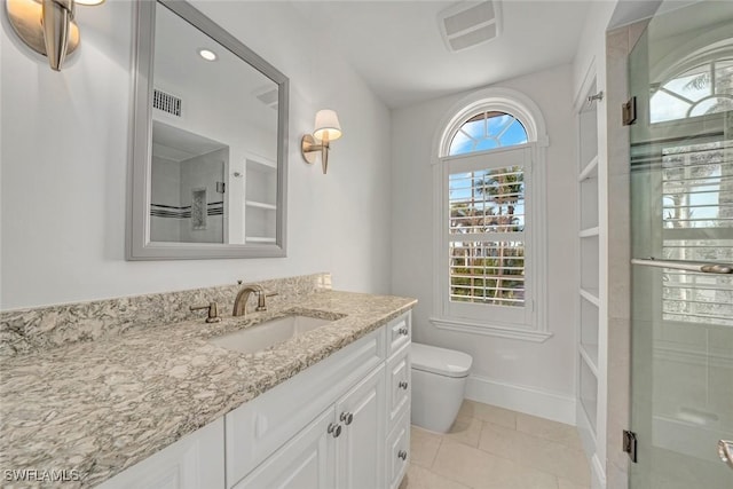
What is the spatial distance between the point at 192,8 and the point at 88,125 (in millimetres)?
622

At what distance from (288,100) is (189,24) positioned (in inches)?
19.4

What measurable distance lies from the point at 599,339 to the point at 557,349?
2.25ft

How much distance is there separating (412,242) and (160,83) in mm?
2005

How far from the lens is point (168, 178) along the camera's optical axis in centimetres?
97

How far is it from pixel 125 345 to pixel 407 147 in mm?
2400

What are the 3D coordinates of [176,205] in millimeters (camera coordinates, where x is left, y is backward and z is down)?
(671, -993, -138)

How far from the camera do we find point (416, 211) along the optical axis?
2525mm

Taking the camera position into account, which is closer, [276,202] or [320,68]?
[276,202]

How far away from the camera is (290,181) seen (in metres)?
1.50

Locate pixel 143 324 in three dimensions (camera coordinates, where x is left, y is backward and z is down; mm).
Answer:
(700, -881, 252)

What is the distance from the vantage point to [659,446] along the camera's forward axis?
1123 mm

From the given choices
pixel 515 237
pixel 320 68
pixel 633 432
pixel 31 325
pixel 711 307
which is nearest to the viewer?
pixel 31 325

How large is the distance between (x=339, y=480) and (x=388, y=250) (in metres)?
1.86

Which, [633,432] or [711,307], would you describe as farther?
[633,432]

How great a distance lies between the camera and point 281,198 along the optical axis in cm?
141

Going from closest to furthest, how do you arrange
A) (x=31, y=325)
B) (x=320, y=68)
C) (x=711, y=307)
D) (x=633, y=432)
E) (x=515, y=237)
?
1. (x=31, y=325)
2. (x=711, y=307)
3. (x=633, y=432)
4. (x=320, y=68)
5. (x=515, y=237)

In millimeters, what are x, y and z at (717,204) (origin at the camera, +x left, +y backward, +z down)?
(-1187, -948, -136)

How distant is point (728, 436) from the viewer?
0.88 metres

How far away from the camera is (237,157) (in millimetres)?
1223

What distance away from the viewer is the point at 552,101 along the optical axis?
2.02 meters

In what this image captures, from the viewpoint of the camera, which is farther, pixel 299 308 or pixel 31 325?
pixel 299 308

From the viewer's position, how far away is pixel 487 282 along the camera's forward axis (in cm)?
223
